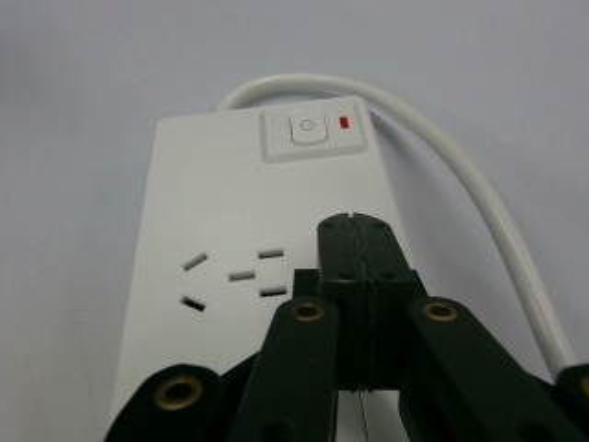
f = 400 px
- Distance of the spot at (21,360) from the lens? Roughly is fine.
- 0.14 m
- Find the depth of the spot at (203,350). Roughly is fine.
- 0.11 m
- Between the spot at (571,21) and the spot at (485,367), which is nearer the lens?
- the spot at (485,367)
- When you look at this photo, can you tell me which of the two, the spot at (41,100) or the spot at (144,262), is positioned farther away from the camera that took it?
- the spot at (41,100)
